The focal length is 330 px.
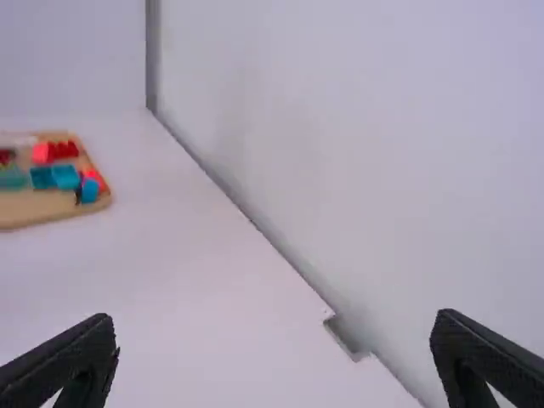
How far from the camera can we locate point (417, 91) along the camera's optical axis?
0.346 m

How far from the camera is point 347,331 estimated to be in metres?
0.448

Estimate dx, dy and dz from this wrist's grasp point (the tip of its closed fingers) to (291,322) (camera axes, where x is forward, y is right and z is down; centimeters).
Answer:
(34.0, 2.3, 11.5)

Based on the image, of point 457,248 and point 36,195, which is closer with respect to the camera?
point 457,248

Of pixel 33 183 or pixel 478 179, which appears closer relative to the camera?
pixel 478 179

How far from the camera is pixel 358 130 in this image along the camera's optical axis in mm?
411

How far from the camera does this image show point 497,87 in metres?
0.291

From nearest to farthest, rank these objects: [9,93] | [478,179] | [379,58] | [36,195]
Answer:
1. [478,179]
2. [379,58]
3. [36,195]
4. [9,93]

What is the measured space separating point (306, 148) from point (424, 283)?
0.781 feet

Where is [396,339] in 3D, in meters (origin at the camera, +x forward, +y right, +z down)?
(0.417, 0.155, 0.166)

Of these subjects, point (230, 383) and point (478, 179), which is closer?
point (478, 179)

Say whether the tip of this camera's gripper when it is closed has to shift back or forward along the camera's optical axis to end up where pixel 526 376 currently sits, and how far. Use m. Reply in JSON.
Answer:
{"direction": "back", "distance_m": 0.034}

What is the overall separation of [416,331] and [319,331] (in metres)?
0.118

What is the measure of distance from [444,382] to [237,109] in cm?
56.8

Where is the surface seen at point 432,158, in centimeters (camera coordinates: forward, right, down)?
(34.6, 16.6, -5.2)

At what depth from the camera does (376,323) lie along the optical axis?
0.437 metres

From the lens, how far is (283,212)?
549 millimetres

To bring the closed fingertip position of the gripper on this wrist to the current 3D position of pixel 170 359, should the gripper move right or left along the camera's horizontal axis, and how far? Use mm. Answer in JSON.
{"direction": "left", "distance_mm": 112}

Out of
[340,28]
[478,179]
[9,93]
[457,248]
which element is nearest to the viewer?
[478,179]

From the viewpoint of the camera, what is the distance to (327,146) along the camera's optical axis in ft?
1.485

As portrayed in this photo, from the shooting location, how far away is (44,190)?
0.525 m

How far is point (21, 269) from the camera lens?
40.8 cm

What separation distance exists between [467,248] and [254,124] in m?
0.374

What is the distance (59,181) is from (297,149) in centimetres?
37.9

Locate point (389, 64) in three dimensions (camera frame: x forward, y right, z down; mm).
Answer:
(363, 128, -158)

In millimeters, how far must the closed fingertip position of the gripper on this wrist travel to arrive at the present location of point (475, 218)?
303

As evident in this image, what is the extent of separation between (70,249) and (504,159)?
1.696ft
